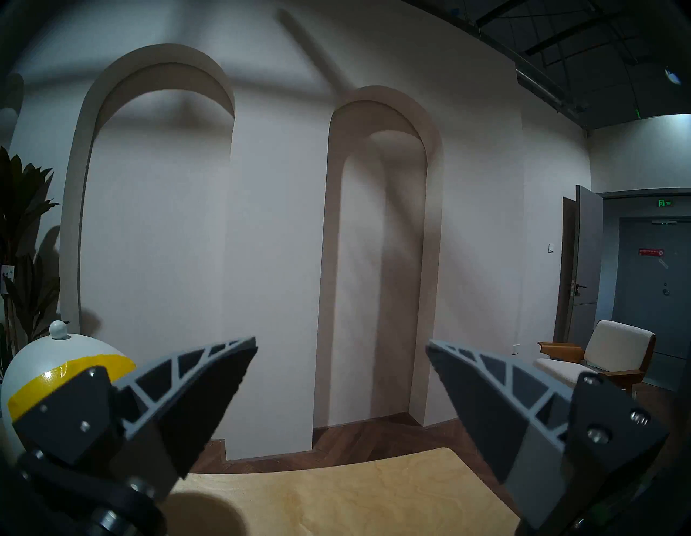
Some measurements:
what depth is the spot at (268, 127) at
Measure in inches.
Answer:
The spot at (268, 127) sits about 58.2 inches away.
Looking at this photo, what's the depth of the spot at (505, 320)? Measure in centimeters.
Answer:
The spot at (505, 320) sits about 224.1 centimeters away.
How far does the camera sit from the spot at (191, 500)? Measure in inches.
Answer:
Estimated at 13.4 inches.
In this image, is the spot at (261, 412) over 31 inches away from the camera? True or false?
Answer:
true
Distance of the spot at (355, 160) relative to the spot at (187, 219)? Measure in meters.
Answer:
I get 1.182 meters.
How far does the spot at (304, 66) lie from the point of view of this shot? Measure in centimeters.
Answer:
I'd say 151.2 centimeters.
